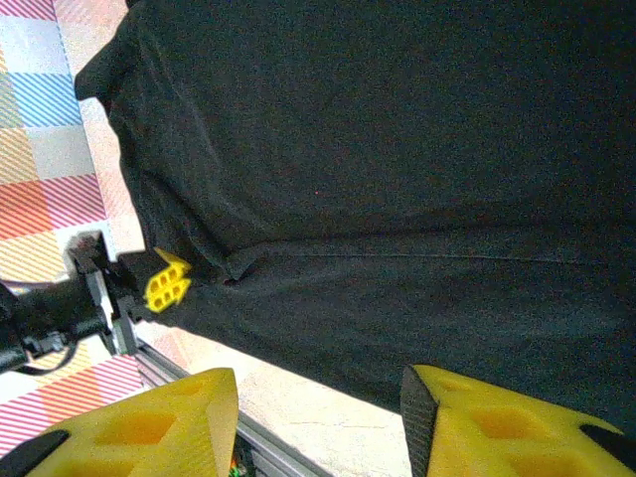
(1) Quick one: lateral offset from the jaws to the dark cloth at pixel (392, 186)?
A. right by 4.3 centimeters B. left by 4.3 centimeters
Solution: A.
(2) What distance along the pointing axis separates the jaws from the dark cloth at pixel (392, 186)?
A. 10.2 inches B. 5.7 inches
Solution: B.
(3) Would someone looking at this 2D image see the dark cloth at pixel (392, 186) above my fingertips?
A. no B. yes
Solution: B.
